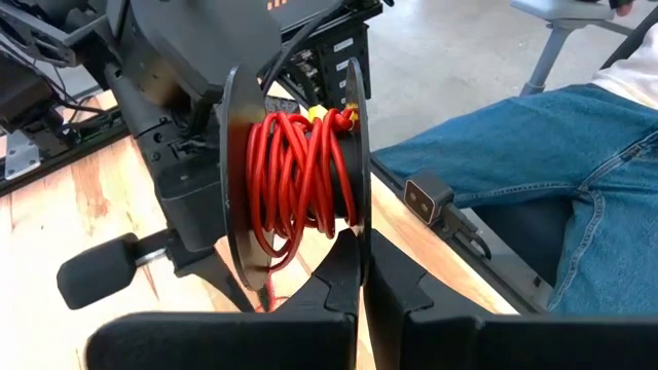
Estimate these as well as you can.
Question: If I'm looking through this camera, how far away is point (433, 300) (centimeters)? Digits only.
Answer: 6.2

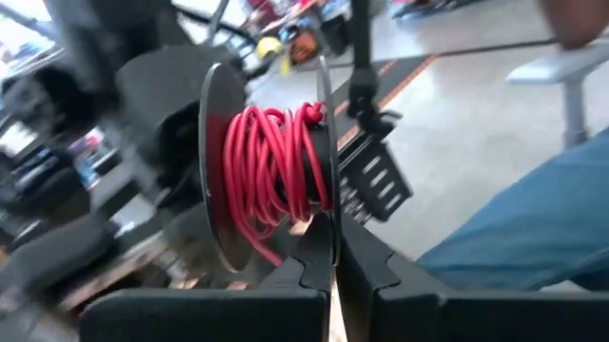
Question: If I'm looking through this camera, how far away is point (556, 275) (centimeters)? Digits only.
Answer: 52.1

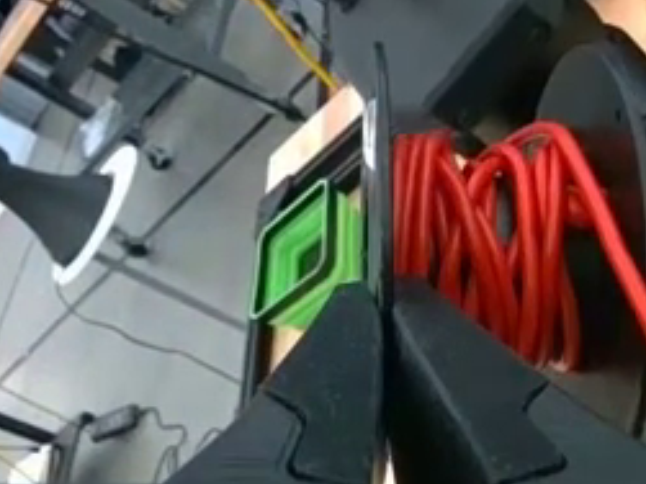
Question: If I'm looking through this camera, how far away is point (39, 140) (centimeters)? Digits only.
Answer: 445.3

